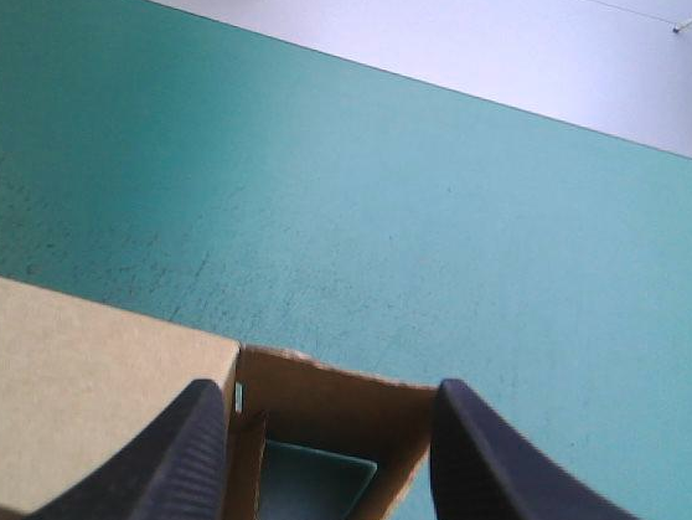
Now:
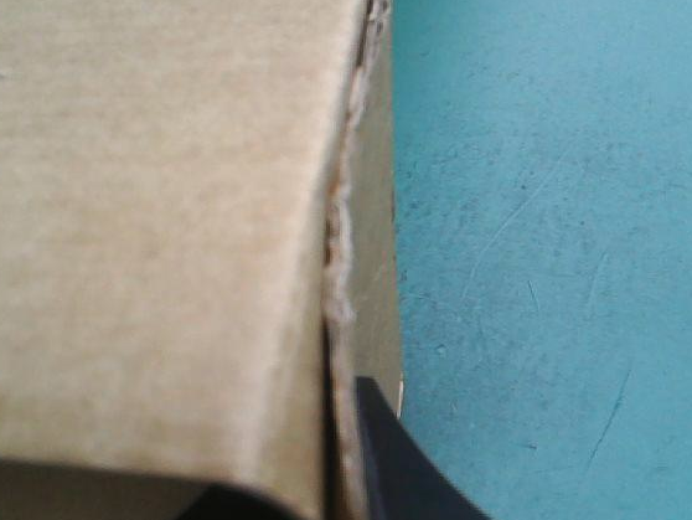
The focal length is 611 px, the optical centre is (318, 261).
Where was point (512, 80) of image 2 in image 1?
[285, 233]
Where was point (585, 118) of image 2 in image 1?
[323, 262]
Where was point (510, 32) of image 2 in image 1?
[285, 200]
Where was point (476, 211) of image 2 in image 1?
[260, 318]
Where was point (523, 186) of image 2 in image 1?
[287, 303]
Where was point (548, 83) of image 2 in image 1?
[305, 237]
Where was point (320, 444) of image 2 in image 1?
on the gripper
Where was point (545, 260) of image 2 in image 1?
[295, 349]
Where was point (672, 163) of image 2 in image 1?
[364, 293]
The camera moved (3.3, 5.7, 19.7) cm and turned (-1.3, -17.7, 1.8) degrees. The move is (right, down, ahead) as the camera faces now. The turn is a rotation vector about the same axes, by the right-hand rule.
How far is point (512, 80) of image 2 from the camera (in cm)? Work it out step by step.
In image 1: (285, 233)
Lens distortion: small
With the camera's turn undone = (285, 233) rotated by (1.3, 17.7, -1.8) degrees = (476, 216)
Disparity in y = 216 − 80 = 136 px
Pixels from centre = 216 − 261 = -45 px
Depth = (focal length × move down − pixels from centre × move ahead) / disparity = (611 × 5.7 − (-45) × 19.7) / 136 = (3482.7 − (-886.5)) / 136 = 4369.2 / 136 = 32.1 cm
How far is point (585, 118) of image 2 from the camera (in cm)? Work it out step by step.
In image 1: (323, 262)
Lens distortion: small
With the camera's turn undone = (323, 262) rotated by (1.3, 17.7, -1.8) degrees = (518, 244)
Disparity in y = 244 − 118 = 126 px
Pixels from centre = 244 − 261 = -17 px
Depth = (focal length × move down − pixels from centre × move ahead) / disparity = (611 × 5.7 − (-17) × 19.7) / 126 = (3482.7 − (-334.9)) / 126 = 3817.6 / 126 = 30.3 cm
